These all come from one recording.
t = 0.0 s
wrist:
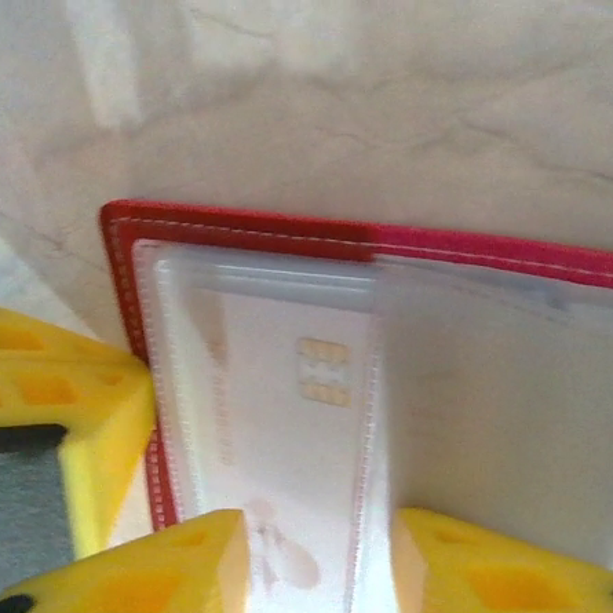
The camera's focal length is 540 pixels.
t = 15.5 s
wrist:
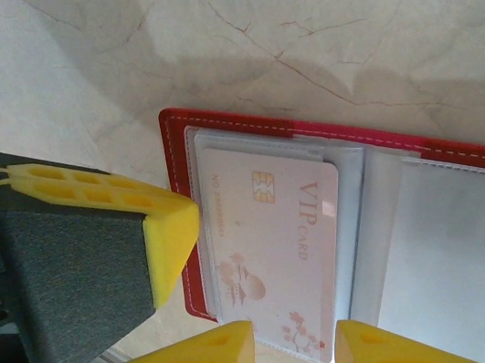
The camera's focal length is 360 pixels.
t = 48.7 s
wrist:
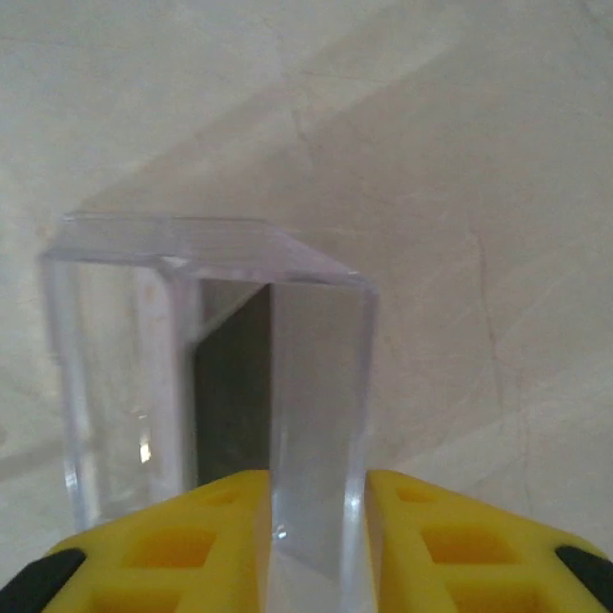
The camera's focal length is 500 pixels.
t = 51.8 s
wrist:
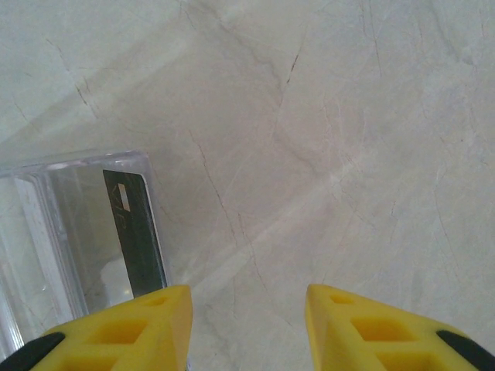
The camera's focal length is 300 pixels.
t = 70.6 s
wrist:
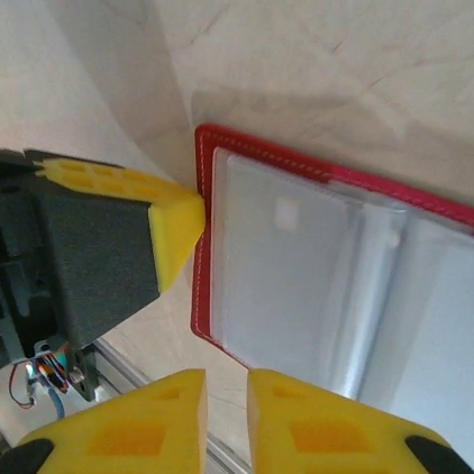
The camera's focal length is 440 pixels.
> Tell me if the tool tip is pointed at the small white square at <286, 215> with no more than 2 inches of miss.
yes
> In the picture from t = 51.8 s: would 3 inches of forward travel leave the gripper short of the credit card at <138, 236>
no
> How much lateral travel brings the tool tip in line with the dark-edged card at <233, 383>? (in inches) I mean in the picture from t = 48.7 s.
Best guess: 1.0 inches left.
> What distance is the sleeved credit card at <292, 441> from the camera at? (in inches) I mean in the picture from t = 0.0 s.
4.0 inches or so.
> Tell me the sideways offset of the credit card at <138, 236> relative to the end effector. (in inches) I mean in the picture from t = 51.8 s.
Probably 2.0 inches left.
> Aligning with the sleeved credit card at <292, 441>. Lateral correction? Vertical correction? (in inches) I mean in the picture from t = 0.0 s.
Roughly 0.2 inches left and 0.3 inches up.
